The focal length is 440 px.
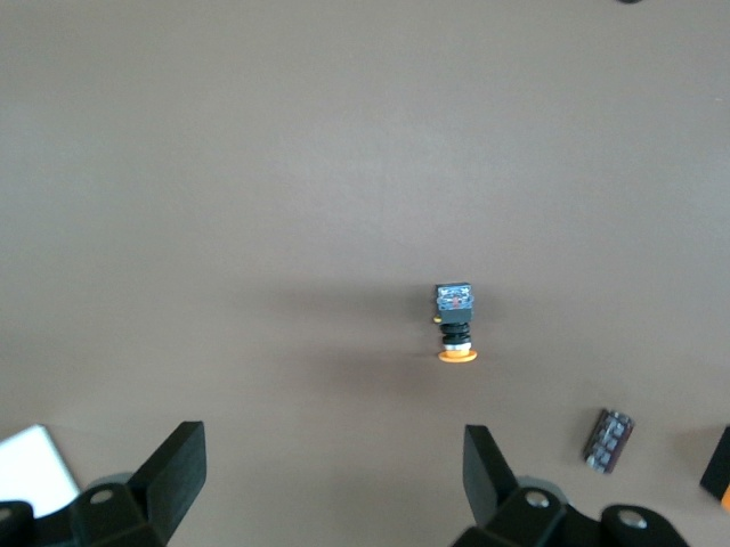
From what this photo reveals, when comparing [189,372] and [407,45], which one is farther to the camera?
[189,372]

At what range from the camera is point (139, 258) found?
1.605 feet

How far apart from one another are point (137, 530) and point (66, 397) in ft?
1.728

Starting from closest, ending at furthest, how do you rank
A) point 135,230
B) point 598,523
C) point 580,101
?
point 598,523
point 580,101
point 135,230

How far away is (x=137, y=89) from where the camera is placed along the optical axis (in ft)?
1.537

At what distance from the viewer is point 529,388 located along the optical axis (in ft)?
1.573

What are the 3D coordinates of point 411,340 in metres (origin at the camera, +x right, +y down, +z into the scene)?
(0.047, 0.071, 0.482)

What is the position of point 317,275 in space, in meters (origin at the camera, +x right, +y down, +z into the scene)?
(-0.054, 0.000, 0.479)

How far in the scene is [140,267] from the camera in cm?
49.0

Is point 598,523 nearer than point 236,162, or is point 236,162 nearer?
point 598,523

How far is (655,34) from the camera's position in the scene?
0.432m

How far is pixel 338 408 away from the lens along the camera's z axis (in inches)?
19.49

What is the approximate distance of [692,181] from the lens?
445 millimetres

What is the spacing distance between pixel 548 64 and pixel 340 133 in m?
0.221

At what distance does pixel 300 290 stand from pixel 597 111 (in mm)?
358

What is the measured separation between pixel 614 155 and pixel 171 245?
0.478 m

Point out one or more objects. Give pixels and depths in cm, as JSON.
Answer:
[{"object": "small dark cylinder", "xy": [610, 438], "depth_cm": 45.5}, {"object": "button", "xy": [456, 324], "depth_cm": 45.4}]

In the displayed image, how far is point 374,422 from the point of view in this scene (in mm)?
494
